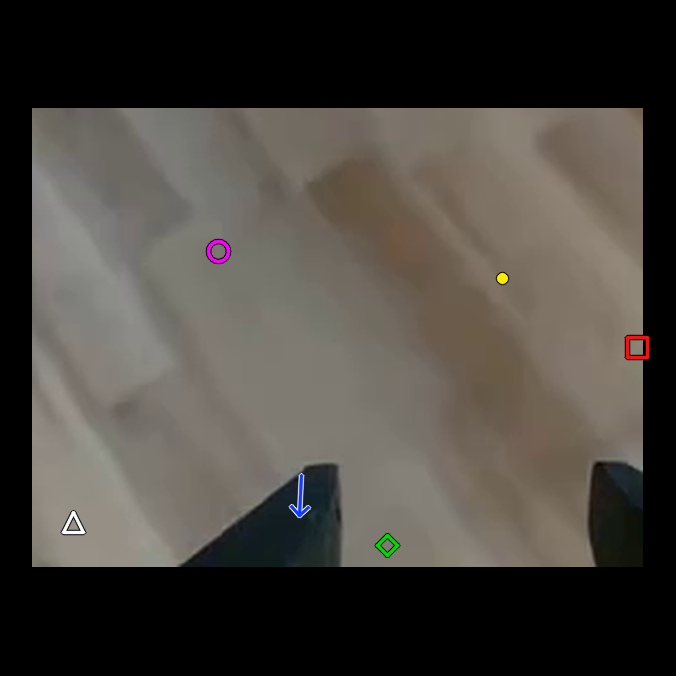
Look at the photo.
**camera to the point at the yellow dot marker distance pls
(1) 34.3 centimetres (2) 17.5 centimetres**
1

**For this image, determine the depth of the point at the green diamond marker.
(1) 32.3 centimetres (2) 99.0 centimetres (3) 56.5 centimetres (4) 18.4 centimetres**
1

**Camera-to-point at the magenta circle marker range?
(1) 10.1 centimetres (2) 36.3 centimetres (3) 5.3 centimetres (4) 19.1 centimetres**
2

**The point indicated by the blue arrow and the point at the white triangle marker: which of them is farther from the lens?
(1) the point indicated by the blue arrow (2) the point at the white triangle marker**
2

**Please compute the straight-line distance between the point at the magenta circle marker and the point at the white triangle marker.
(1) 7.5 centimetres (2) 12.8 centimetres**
2

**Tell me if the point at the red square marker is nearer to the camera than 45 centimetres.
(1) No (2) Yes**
2

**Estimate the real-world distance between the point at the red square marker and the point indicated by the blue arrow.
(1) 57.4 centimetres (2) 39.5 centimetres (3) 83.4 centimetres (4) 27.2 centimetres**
4

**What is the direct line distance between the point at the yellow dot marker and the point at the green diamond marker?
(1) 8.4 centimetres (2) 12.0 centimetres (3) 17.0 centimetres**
2

